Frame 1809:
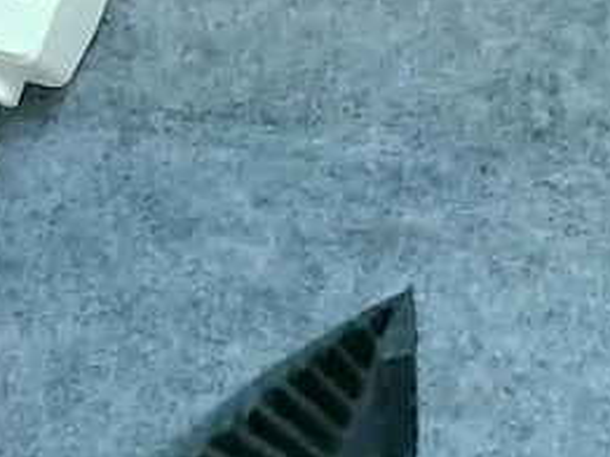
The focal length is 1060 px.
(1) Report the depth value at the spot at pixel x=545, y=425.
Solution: Close to 8.2 inches.
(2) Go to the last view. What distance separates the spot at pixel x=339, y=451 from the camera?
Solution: Depth: 4.2 inches.
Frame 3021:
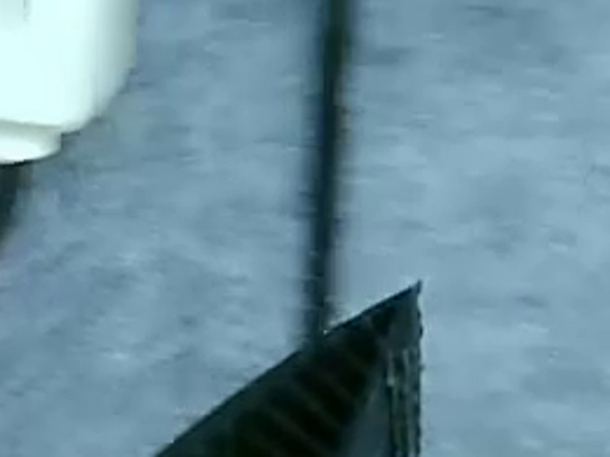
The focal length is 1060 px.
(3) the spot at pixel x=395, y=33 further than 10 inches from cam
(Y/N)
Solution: N
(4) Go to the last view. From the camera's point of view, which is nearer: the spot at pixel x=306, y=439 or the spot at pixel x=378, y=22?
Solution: The spot at pixel x=306, y=439 is closest.
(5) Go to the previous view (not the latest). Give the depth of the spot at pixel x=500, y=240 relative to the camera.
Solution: About 8.6 inches.
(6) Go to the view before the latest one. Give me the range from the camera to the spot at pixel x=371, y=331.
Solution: Around 4.9 inches.
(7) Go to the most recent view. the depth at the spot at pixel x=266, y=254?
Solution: That's 6.5 inches.
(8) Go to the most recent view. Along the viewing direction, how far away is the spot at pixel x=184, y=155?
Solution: The spot at pixel x=184, y=155 sits about 6.2 inches away.
